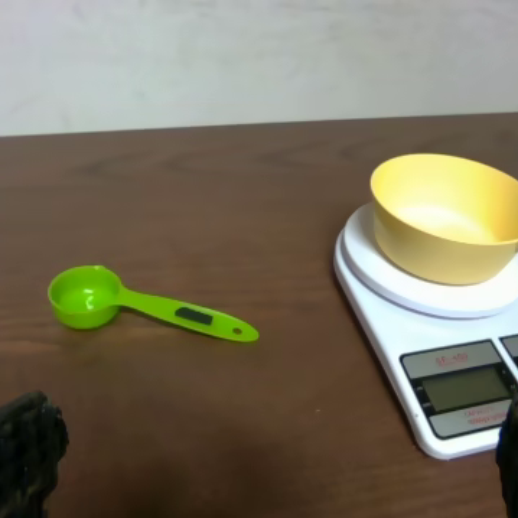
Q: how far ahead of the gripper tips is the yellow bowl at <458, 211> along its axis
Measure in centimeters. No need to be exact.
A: That'd be 29 centimeters.
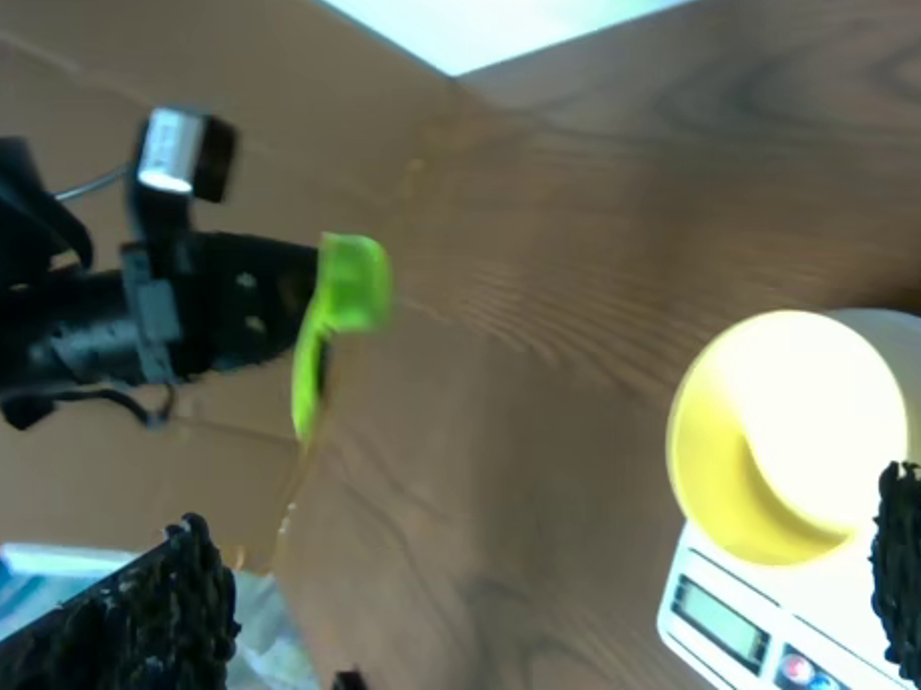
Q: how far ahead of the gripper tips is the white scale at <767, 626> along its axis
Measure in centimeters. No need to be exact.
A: That'd be 17 centimeters.
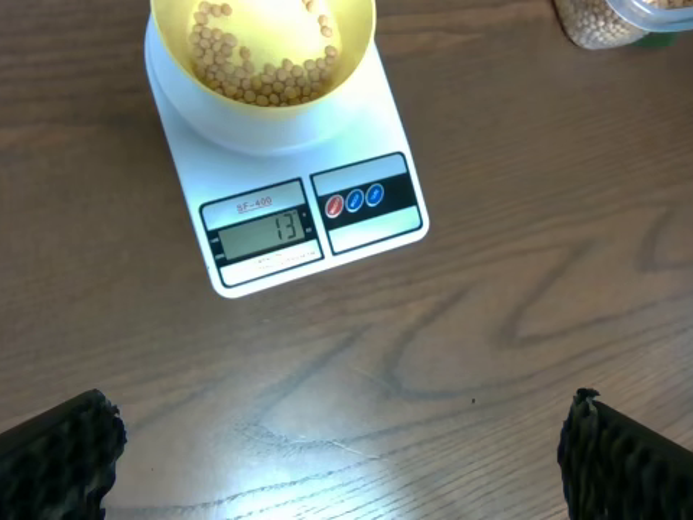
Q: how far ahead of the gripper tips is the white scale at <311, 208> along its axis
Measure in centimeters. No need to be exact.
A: That'd be 22 centimeters.
